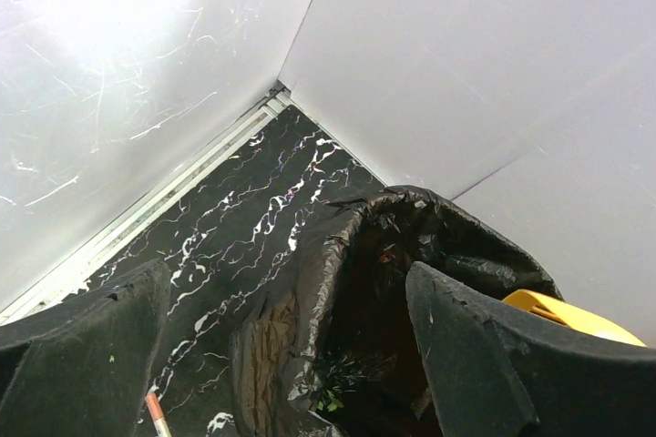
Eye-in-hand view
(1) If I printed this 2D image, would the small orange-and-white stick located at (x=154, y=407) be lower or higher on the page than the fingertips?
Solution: lower
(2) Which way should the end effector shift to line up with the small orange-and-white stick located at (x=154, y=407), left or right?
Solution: left
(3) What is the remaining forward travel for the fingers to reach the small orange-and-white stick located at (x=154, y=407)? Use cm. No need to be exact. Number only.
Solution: 5
